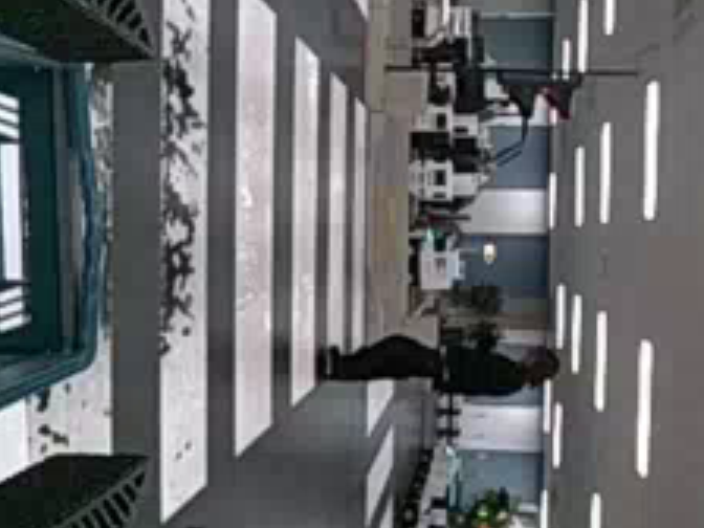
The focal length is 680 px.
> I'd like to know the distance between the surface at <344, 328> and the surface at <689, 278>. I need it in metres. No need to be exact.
Approximately 2.7 meters
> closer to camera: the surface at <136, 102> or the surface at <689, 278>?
The surface at <136, 102>
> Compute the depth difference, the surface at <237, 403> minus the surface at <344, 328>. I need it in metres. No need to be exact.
Approximately -2.3 meters
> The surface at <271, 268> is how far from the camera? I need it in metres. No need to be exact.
Approximately 3.8 meters
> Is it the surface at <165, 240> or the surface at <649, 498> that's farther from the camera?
The surface at <649, 498>
